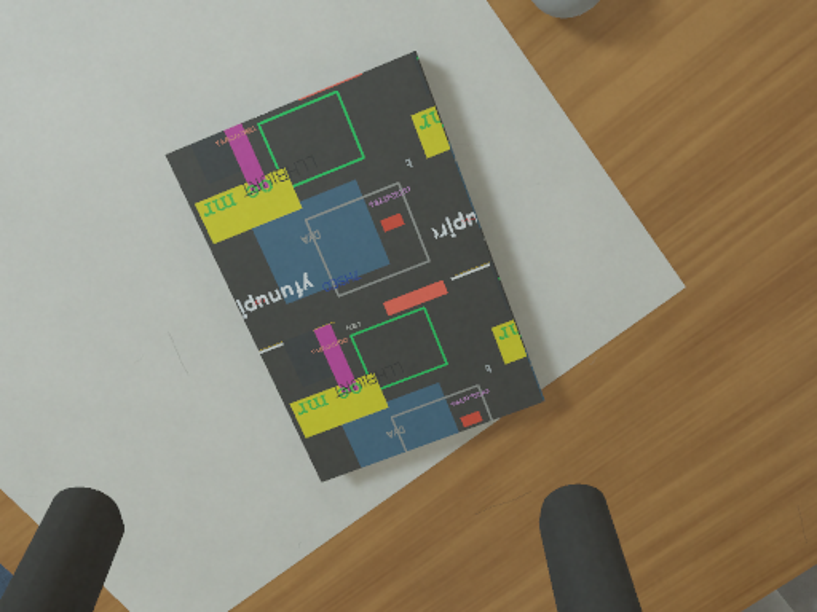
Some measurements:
Input: gripper pushed 30 cm where it points... still short of the book seen at [361, 268]?
Output: No.
Input: Align with the point at [305, 579]: left or right? Tell me briefly.
Output: Left for the point at [305, 579].
Input: Would the point at [305, 579] remain out ahead of the end effector after it moves 40 cm forward?
Output: No.
Input: right shift needed to reach the point at [544, 125]?
Output: Yes.
Input: is the gripper right of the point at [707, 244]
Output: No.
Input: aligned with the book seen at [361, 268] within 5 cm?
Output: No.
